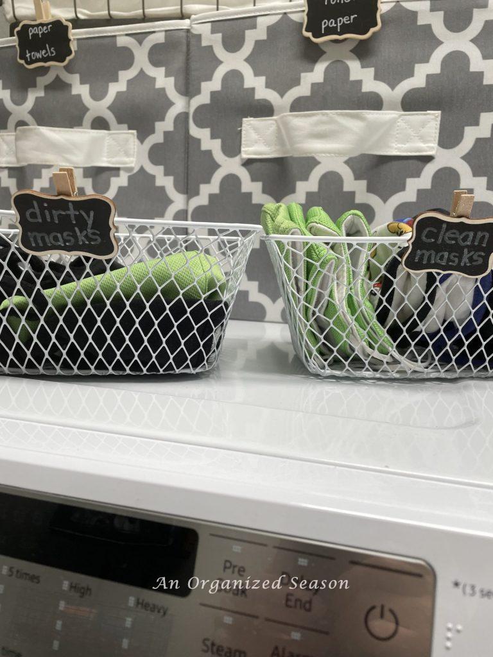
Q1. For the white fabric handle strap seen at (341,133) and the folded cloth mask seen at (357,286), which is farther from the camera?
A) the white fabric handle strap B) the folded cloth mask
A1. A

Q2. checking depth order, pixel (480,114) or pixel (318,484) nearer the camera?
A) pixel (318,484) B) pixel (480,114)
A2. A

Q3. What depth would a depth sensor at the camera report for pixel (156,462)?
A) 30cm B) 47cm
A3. A

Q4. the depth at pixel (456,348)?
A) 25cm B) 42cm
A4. B

